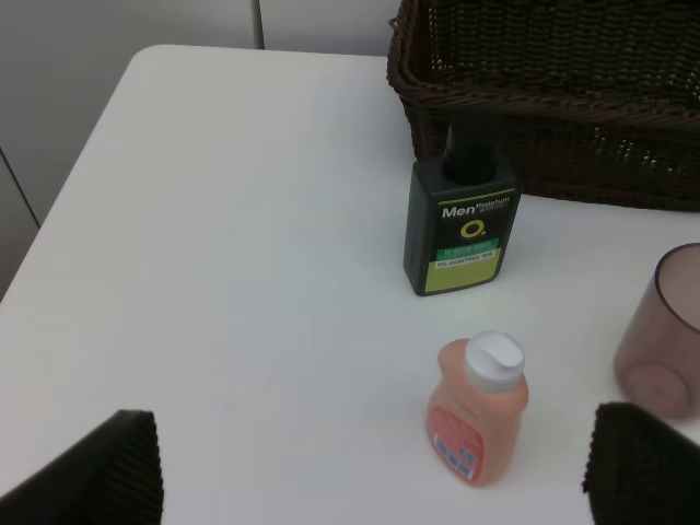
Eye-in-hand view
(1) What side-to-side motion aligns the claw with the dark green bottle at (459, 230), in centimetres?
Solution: Right by 7.3 centimetres
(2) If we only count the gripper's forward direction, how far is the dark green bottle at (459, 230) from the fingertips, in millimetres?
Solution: Approx. 347 millimetres
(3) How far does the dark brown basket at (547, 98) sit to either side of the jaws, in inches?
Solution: Right by 5.6 inches
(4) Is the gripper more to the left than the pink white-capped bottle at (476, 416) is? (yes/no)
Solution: Yes
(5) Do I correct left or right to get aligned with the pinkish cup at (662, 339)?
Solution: Right
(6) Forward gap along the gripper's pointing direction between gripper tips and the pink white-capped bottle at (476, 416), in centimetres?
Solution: Approx. 21.6 centimetres
